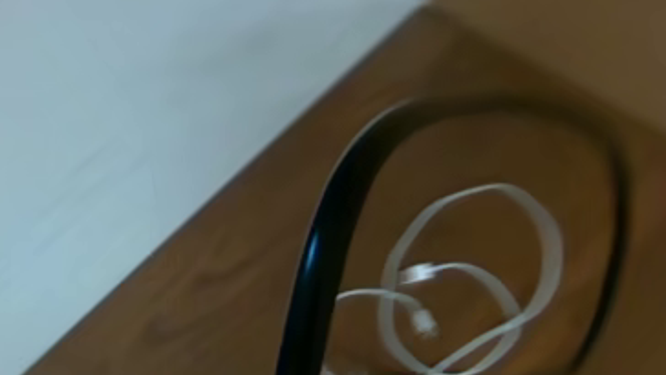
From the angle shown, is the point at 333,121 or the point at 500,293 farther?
the point at 333,121

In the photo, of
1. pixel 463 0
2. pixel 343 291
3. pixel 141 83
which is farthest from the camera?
pixel 463 0

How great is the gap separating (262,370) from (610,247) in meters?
0.317

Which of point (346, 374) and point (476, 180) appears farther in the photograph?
point (476, 180)

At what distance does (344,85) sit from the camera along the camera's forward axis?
68.7 cm

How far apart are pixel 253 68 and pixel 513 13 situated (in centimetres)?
25.0

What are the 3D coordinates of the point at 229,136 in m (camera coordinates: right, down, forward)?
(-0.109, -0.053, 0.620)

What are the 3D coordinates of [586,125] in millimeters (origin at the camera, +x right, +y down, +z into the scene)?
(228, -55, 576)

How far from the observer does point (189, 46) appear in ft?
1.729

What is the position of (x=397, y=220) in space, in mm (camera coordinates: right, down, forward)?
(61, 32, 583)

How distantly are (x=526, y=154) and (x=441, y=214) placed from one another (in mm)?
95

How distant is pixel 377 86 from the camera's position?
0.673m

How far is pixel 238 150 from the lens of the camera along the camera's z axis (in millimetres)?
643

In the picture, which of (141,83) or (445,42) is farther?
(445,42)

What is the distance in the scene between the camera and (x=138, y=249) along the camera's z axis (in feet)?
2.045

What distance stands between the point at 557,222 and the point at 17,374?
1.878ft

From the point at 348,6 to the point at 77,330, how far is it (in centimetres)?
45.6

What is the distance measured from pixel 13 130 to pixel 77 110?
0.180ft

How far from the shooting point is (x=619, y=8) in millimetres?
486

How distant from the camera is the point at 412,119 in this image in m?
0.626

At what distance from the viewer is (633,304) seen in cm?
48.6

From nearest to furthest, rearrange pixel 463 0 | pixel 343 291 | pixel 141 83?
pixel 141 83, pixel 343 291, pixel 463 0

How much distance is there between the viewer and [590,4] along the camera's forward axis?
0.508m
